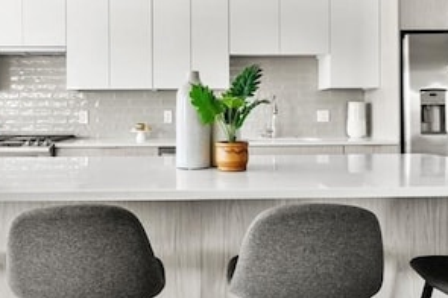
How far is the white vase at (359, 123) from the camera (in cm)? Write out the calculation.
Endpoints: (358, 101), (358, 140)
True span ≈ 34.0 cm
Span in pixels = 140 - 101 = 39 px
Focal length ≈ 490 px
Depth = focal length * true span / span in pixels = 490 * 34.0 / 39 = 427.2 cm
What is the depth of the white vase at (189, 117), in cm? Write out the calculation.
Endpoints: (192, 71), (194, 170)
True span ≈ 39.3 cm
Span in pixels = sqrt((194 - 192)^2 + (170 - 71)^2) = 99 px
Depth = focal length * true span / span in pixels = 490 * 39.3 / 99 = 194.5 cm
